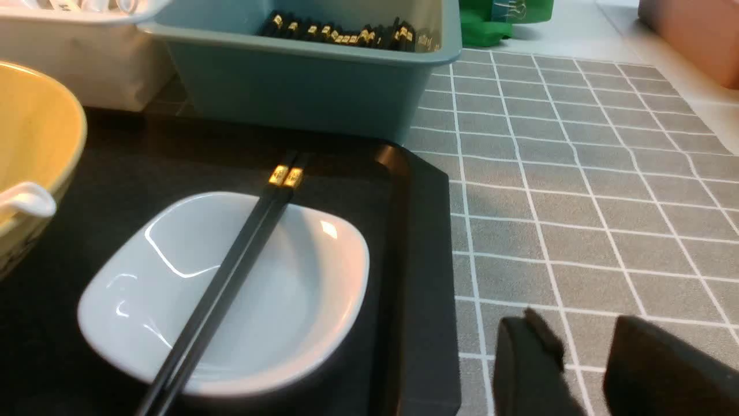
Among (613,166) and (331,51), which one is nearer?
(331,51)

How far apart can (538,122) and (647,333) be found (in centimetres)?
40.4

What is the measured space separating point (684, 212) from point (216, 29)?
1.331 feet

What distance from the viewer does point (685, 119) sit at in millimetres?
498

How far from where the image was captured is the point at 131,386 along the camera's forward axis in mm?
239

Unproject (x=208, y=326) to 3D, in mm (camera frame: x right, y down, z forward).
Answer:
(-78, 50, 239)

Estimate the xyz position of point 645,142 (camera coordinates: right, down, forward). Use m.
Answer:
(0.231, -0.066, 0.458)

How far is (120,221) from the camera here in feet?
1.069

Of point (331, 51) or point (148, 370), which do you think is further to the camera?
point (331, 51)

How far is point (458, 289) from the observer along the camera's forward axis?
0.306 metres

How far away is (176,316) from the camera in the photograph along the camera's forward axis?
10.32 inches

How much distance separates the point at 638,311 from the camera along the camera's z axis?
0.991 ft

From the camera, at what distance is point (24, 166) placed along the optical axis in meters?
0.273

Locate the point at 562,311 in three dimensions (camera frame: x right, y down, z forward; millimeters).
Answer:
(103, 53, 297)

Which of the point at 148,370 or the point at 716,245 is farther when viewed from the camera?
the point at 716,245

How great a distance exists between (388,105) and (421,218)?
0.102 meters

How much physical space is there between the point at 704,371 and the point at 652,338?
0.011 m

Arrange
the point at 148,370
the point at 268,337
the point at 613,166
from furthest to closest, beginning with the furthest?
the point at 613,166, the point at 268,337, the point at 148,370

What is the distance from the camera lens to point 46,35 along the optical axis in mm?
353

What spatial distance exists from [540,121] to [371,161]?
0.588ft

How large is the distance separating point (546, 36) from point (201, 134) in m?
0.455

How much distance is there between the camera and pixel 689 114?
50.8 cm

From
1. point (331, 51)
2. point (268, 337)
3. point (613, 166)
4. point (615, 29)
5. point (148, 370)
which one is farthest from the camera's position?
point (615, 29)
